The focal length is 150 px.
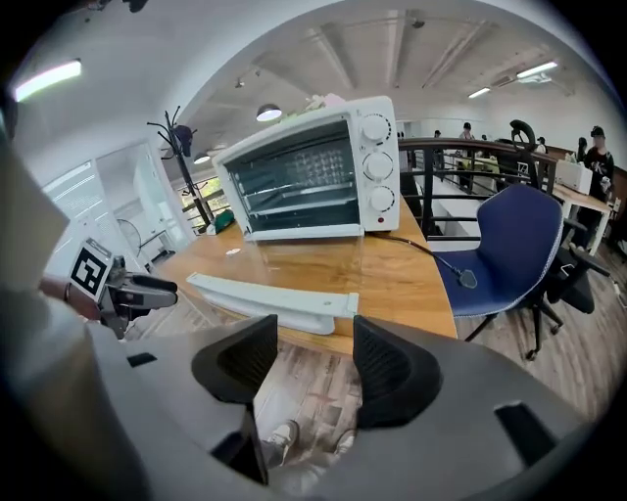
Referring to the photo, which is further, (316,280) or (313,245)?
(313,245)

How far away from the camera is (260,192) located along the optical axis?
0.373 metres

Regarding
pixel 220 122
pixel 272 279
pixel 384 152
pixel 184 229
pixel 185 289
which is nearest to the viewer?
pixel 384 152

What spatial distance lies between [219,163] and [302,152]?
8.47 inches

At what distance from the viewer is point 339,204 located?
1.053 ft

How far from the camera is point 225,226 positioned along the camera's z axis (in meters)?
0.687

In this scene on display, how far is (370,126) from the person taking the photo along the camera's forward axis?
0.624 ft

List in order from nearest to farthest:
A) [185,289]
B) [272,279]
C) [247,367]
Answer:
[247,367]
[272,279]
[185,289]

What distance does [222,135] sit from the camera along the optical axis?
3582 mm

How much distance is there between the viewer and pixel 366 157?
0.224 meters

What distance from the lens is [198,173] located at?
405.2 cm

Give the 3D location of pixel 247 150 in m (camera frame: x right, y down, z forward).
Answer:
(-0.149, -0.216, 0.279)

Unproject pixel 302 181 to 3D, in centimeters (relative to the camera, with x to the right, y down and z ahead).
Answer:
(-2.8, -15.3, 32.9)

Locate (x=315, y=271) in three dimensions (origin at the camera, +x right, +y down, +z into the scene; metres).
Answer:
(0.003, 0.046, 0.273)

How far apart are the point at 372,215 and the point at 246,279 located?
0.297m

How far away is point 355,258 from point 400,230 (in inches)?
5.69

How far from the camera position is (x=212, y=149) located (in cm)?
378.7

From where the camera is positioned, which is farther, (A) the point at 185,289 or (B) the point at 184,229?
(B) the point at 184,229

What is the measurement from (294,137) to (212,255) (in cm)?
45.0

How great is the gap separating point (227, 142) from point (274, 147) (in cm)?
581.0

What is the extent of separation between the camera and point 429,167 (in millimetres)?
779

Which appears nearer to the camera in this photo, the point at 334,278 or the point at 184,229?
the point at 334,278

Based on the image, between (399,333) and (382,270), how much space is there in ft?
0.620
